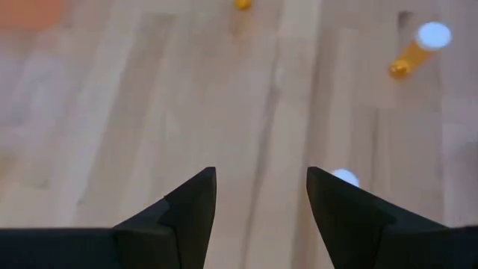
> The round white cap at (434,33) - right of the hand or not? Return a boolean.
True
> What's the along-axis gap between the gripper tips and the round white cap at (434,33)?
Around 5.5 inches
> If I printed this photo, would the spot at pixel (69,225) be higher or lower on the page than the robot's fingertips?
Lower
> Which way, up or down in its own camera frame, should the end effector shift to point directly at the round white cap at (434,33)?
Up
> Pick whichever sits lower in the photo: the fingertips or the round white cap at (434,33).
The fingertips
